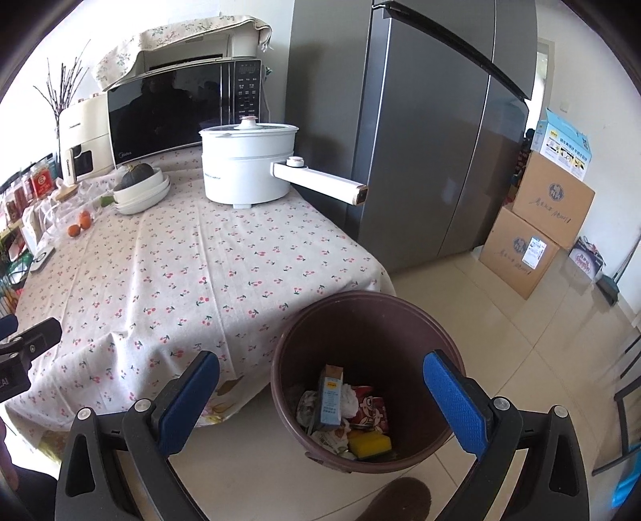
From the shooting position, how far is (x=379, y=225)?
627 millimetres

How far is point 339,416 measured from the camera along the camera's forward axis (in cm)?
37.1

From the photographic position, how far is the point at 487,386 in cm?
54.9

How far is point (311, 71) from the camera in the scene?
572 mm

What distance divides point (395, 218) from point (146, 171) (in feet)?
2.241

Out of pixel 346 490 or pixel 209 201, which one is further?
pixel 209 201

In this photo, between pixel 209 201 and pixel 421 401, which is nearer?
pixel 421 401

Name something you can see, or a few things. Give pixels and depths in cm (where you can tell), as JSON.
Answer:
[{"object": "brown bin", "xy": [367, 341], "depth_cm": 42.5}, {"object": "yellow sponge", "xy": [371, 443], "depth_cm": 35.9}, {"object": "small carton", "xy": [331, 395], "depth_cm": 39.4}, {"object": "grey fridge", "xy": [433, 132], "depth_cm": 49.4}, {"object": "shoe", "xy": [401, 499]}]

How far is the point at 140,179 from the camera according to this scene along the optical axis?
46.0 cm

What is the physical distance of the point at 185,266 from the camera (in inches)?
13.49

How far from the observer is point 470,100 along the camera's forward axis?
1.503ft

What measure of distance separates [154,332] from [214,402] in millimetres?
162

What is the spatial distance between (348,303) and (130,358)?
1.046 feet

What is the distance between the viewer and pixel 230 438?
1.392ft

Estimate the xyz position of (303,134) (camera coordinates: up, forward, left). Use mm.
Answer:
(510, 739, 64)

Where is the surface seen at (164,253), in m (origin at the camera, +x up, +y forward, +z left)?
(0.051, 0.365, 0.275)

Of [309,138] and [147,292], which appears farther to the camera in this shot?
[309,138]

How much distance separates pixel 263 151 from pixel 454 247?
820 mm
